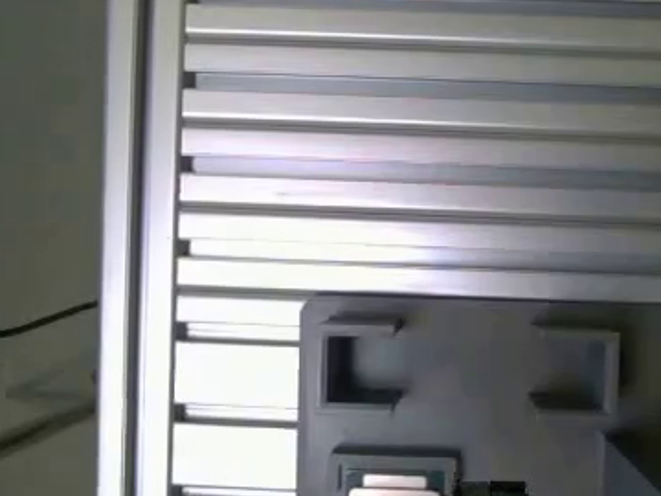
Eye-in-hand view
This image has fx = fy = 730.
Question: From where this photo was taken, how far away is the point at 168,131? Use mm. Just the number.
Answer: 362

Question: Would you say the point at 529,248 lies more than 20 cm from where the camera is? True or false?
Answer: True.

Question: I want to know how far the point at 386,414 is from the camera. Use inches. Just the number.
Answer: 13.2

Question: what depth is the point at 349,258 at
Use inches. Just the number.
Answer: 13.7

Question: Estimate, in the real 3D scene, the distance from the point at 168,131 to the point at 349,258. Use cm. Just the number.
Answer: 10.5

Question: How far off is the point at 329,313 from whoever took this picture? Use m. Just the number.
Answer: 0.343

